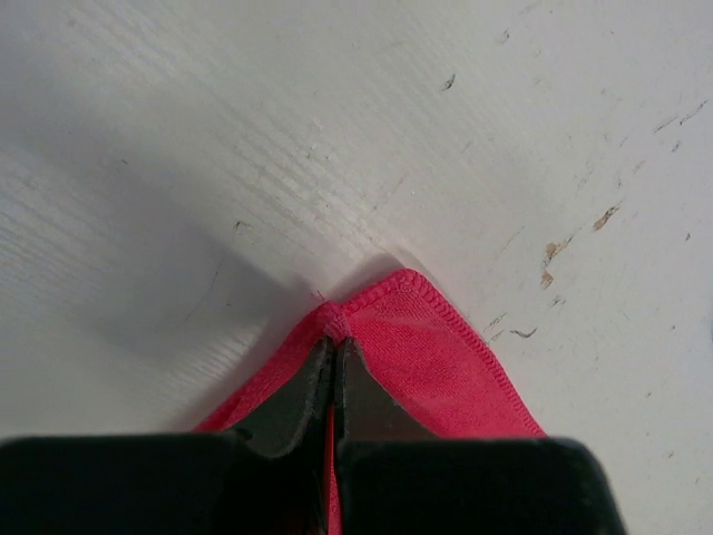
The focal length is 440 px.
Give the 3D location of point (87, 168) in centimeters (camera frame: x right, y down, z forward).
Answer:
(-7.9, -2.9, 12.3)

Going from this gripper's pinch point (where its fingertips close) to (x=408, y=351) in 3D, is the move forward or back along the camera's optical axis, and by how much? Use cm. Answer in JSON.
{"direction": "forward", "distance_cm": 4.1}

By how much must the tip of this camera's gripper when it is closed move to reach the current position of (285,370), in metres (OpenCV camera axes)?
(-0.022, 0.014, 0.018)

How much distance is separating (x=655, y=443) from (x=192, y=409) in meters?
0.299

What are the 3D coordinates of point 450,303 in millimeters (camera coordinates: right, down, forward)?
(37, 14, 187)

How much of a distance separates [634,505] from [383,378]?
0.818 feet

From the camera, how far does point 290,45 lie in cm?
13.2

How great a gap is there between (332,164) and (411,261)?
50 millimetres

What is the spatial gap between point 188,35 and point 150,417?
0.125 meters

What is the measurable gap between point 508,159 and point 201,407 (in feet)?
0.500

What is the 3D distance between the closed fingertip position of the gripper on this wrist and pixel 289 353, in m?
0.027

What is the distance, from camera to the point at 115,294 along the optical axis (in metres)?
0.136

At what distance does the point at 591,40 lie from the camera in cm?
17.2

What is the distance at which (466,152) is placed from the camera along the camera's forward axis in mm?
167

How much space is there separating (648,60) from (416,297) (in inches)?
5.70

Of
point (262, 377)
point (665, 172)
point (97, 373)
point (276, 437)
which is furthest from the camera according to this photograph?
point (665, 172)

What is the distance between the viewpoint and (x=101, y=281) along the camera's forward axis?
133 mm

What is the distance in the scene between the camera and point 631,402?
10.38 inches

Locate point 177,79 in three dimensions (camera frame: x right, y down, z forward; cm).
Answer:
(-5.4, -5.5, 12.4)

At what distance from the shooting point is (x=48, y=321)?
13.1 centimetres

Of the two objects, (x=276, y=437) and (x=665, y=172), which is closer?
(x=276, y=437)

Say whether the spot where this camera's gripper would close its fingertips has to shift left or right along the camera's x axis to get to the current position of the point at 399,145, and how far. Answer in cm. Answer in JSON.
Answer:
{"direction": "right", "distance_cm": 2.1}

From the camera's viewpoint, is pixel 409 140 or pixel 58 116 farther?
pixel 409 140

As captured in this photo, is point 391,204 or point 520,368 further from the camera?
point 520,368

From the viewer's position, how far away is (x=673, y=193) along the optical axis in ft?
0.718

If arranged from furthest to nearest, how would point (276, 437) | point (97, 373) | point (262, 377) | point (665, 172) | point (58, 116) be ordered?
point (665, 172)
point (262, 377)
point (97, 373)
point (58, 116)
point (276, 437)

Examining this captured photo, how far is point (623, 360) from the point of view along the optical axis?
247 mm
